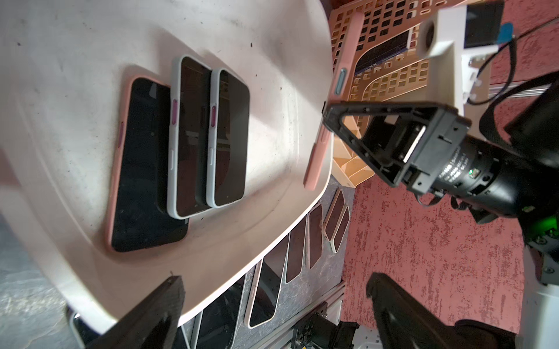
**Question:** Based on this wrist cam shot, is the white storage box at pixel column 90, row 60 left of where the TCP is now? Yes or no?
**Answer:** yes

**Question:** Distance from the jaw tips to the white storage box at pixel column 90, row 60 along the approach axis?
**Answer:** about 11.0 centimeters

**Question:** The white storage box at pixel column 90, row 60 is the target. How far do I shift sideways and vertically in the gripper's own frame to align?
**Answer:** 14.5 centimeters left, 9.3 centimeters up

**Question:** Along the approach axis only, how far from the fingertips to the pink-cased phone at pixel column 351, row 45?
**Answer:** about 13.6 centimeters

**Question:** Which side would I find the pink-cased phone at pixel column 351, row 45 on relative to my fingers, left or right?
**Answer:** right

